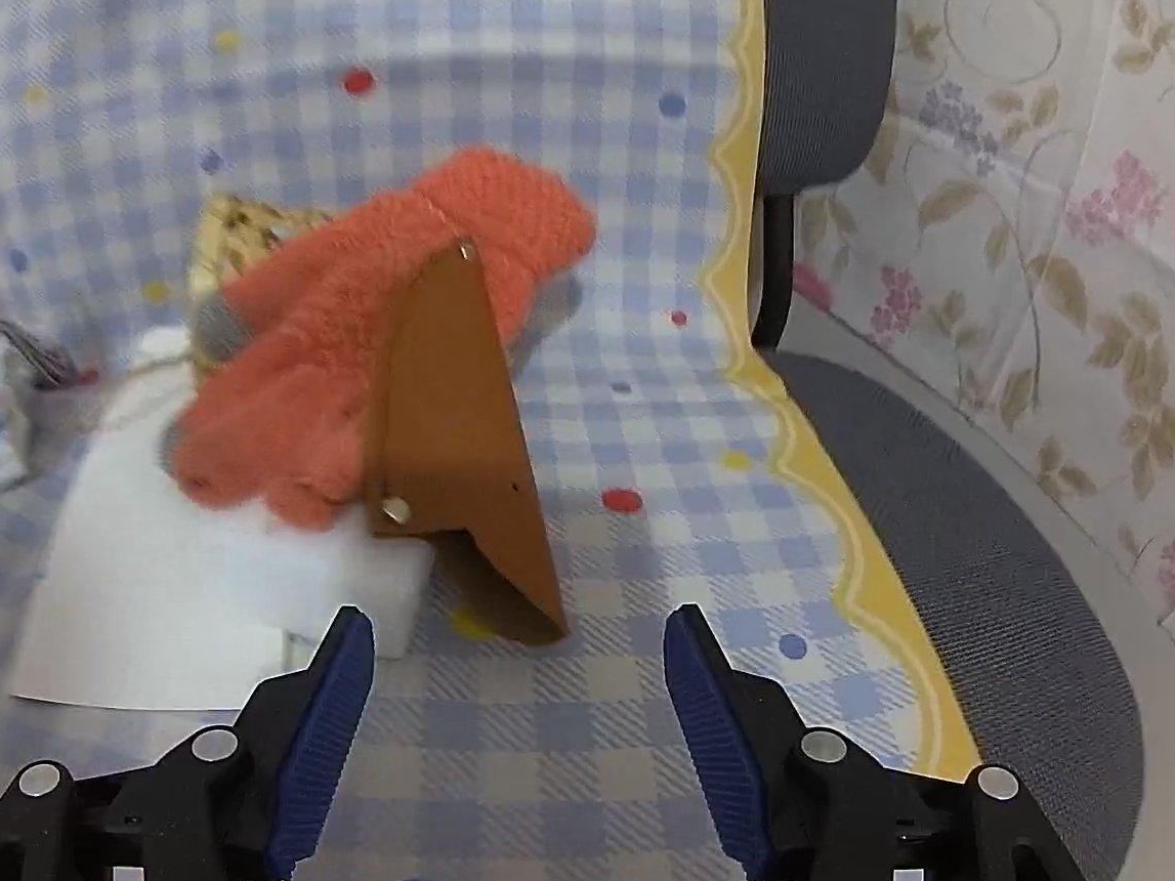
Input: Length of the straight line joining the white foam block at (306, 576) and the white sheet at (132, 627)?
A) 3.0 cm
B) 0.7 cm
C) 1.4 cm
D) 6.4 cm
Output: D) 6.4 cm
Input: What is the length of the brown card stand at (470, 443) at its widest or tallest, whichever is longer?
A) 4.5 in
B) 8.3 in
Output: A) 4.5 in
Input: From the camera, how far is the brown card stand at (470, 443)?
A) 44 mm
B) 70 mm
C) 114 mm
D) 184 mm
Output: D) 184 mm
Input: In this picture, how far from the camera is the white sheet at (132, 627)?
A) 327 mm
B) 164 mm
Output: B) 164 mm
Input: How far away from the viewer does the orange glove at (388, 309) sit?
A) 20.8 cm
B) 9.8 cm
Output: A) 20.8 cm
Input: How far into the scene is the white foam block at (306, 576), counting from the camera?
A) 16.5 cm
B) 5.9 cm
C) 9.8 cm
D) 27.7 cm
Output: A) 16.5 cm
